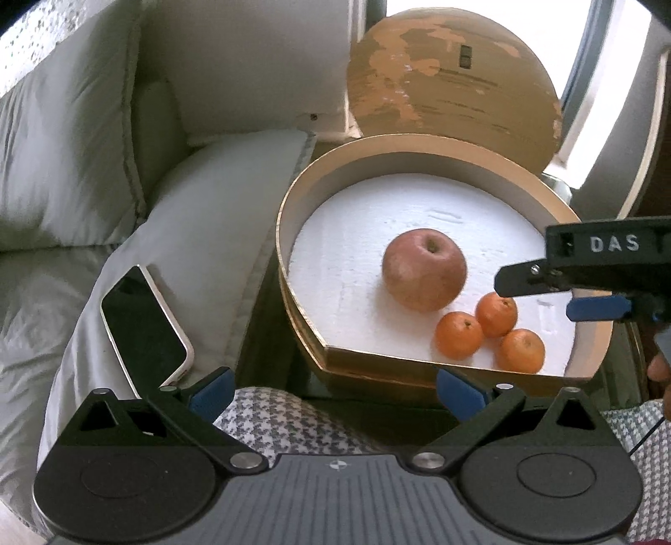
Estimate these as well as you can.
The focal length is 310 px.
(1) What's the depth of the surface at (263, 370) in this frame? (Unit: millimeters) Roughly is fine.
Solution: 296 mm
(2) The surface at (157, 56) or the surface at (97, 318): which one is nearer the camera?
Solution: the surface at (97, 318)
(3) How far away from the viewer does the surface at (108, 100) sit? (Unit: millimeters) Roughly is fine.
Solution: 304 mm
